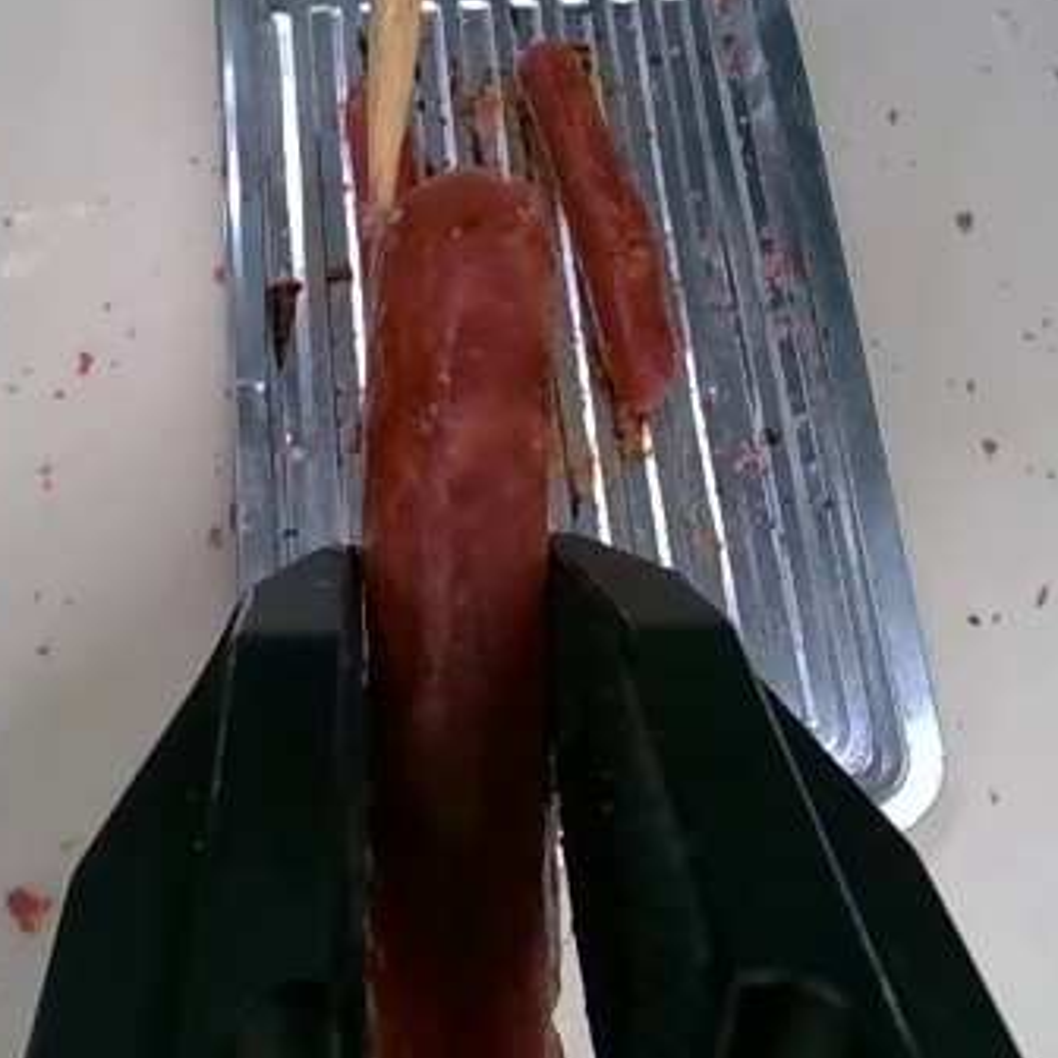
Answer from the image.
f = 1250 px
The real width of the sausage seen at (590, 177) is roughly 1.8 cm.
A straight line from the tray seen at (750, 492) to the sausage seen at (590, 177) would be 7.9 cm long.
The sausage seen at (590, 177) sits 28.1 cm from the camera.
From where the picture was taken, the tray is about 27.2 cm away.
